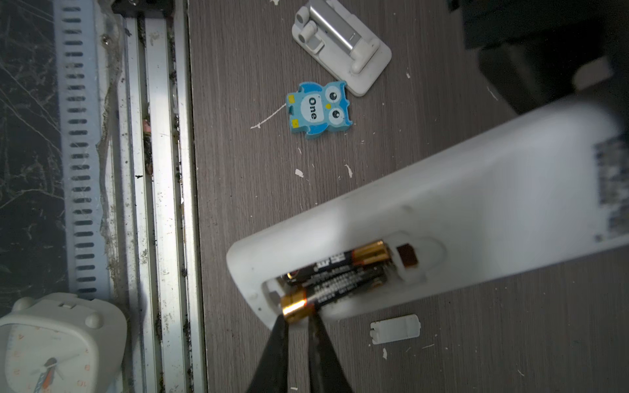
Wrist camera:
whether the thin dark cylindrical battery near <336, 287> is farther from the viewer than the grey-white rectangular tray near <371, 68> No
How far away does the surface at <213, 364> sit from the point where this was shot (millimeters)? 248
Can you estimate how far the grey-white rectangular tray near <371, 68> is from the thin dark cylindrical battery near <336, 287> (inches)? 9.9
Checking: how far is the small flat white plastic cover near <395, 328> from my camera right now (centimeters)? 26.9
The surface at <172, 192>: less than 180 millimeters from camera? No
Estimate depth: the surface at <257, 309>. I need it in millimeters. 96
